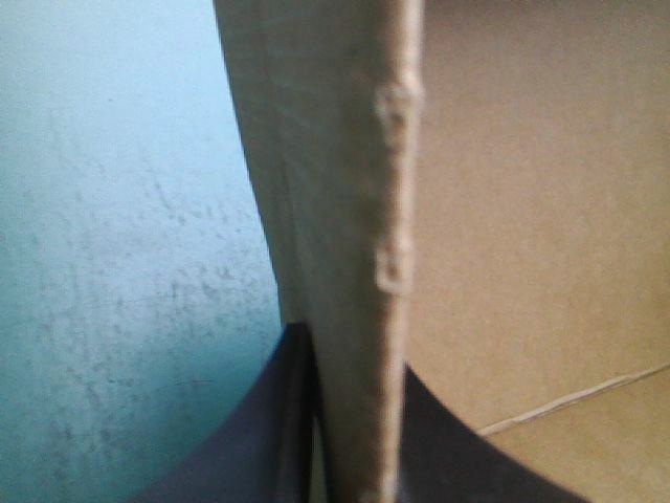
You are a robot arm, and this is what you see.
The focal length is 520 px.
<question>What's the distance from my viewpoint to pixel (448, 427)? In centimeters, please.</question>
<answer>7.5 cm</answer>
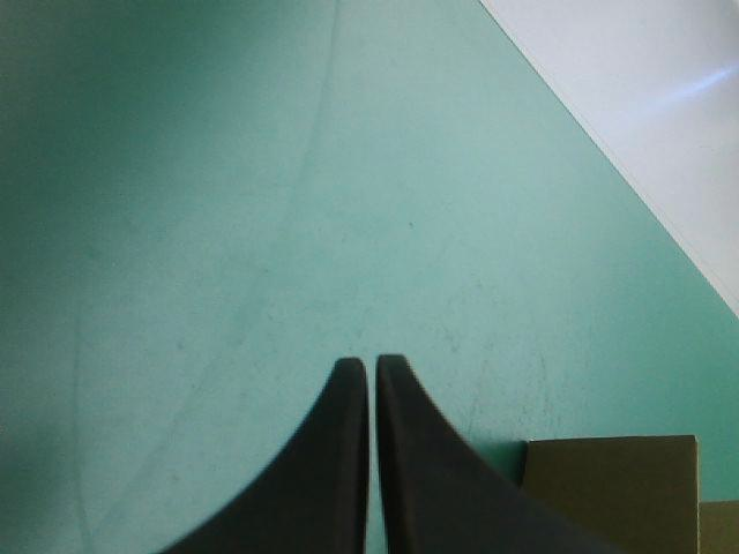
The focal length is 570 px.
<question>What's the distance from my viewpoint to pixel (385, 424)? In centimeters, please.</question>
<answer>9.6 cm</answer>
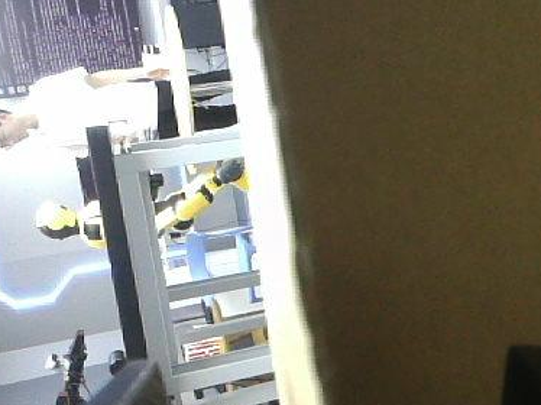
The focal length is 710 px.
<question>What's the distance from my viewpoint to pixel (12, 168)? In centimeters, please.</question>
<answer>492.1 cm</answer>
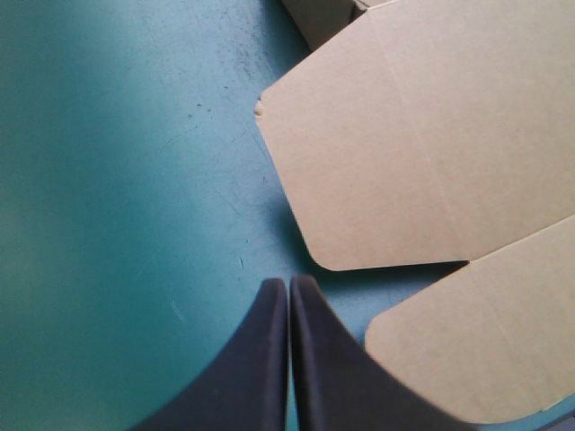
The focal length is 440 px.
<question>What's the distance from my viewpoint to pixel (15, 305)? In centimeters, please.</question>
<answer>30.8 cm</answer>
